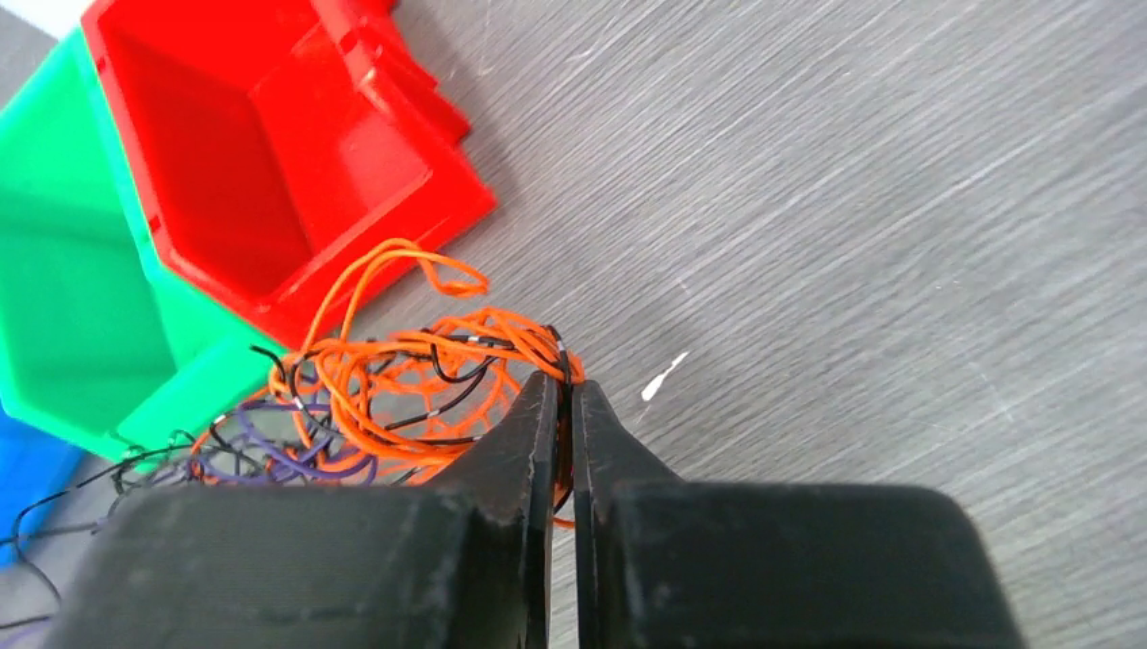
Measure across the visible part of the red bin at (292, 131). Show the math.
Actual span ≈ 13.0 cm
Edges: (138, 193), (435, 94)
Span in pixels = √((435 - 138)² + (193 - 94)²) = 313 px
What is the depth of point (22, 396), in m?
0.267
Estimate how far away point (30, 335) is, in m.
0.283
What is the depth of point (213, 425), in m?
0.284
